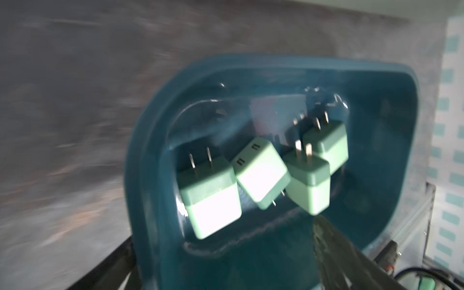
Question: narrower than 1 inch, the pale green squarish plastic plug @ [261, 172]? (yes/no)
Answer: No.

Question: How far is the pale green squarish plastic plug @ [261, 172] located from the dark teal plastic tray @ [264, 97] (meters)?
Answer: 0.063

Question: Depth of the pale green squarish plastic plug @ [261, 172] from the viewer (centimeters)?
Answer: 13.9

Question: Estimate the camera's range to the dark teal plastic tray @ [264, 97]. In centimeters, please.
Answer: 14.7

